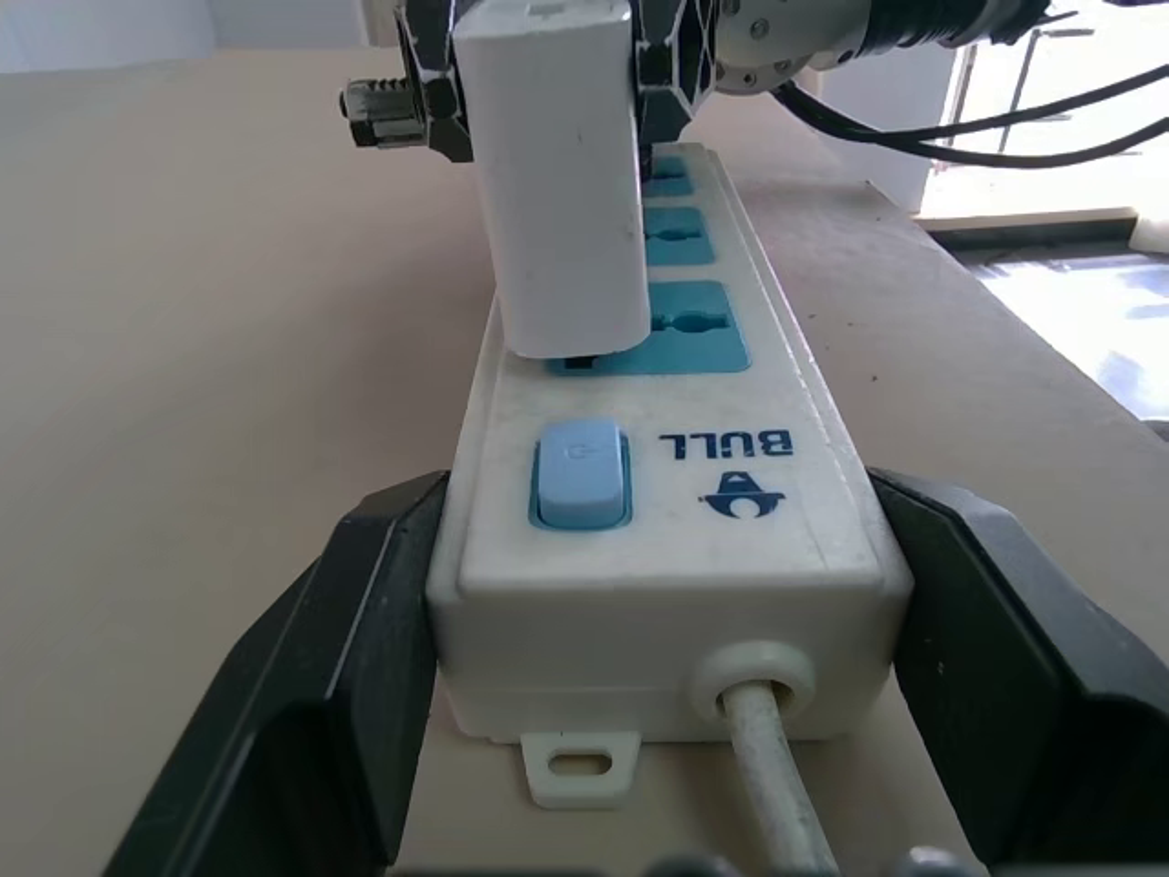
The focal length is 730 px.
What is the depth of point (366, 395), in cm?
17.8
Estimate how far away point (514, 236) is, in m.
0.097
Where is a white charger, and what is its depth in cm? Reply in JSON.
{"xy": [558, 174], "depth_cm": 8.9}
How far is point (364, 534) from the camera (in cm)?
8.0
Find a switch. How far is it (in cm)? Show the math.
Pixel: (579, 472)
Edge pixels: (532, 475), (629, 475)
Span in the image = 629 − 532 = 97 px
Actual span ≈ 1.2 cm
Distance from the camera = focal length × actual span ÷ span in the image = 730 × 1.2 ÷ 97 = 9.0 cm
